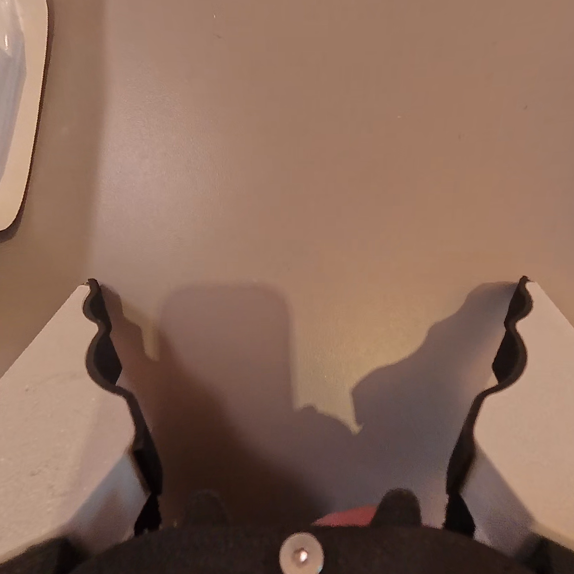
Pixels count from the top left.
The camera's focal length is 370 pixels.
Taking depth into account, what's the distance between the spot at (322, 502) and the spot at (381, 393) (inches)? Just the number.
1.7
What's the distance between the spot at (213, 81) and the spot at (422, 311) (inches)? Just the number.
4.9
Is it the case that the spot at (213, 81) is closer to the camera than the spot at (322, 502)?
Nope
Does the gap between the lens and the spot at (510, 250) exceed 3 inches?
Yep
Find out if the spot at (422, 311) is farther than 10 inches from the camera
Nope
Of the spot at (254, 100) and the spot at (381, 393), which has the smaller depth?
spot at (381, 393)
